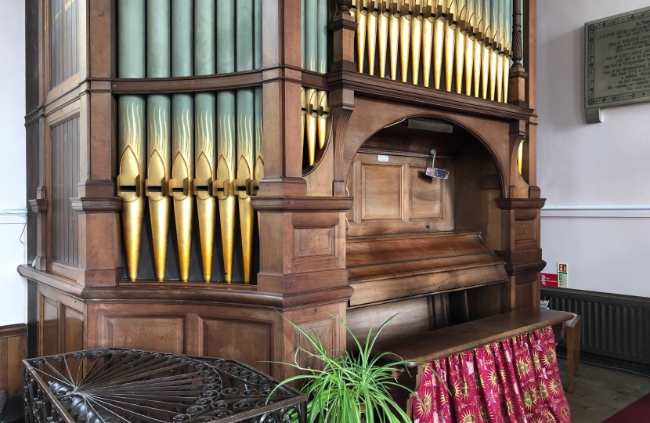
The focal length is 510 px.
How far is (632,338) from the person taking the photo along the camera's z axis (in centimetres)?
431

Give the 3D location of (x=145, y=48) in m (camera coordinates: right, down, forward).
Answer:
(-0.90, -0.82, 2.59)

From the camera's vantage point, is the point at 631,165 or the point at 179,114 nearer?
the point at 179,114

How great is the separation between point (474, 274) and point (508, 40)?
1.66 m

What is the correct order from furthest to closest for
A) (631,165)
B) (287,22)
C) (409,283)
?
(631,165)
(409,283)
(287,22)

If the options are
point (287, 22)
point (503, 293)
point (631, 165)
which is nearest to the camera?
point (287, 22)

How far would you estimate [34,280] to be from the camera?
10.6 feet

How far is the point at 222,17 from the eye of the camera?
99.3 inches

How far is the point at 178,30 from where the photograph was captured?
8.38 feet

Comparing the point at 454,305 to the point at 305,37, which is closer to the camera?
the point at 305,37

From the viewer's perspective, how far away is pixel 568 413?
3199 millimetres

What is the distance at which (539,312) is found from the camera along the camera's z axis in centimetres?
349

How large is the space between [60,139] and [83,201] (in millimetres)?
737

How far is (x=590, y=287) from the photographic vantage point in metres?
4.63

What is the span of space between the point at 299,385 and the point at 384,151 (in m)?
1.69

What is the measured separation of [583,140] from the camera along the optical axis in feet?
15.5

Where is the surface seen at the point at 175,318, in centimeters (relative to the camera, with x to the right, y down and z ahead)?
(-73, 52, 250)

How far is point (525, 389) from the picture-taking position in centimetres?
312

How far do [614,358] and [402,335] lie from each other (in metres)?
2.24

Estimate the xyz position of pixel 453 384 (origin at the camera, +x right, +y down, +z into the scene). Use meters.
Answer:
(0.68, 0.91, 2.72)

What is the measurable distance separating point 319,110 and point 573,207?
321cm

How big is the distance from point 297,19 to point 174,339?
164 centimetres

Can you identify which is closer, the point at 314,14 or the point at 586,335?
the point at 314,14
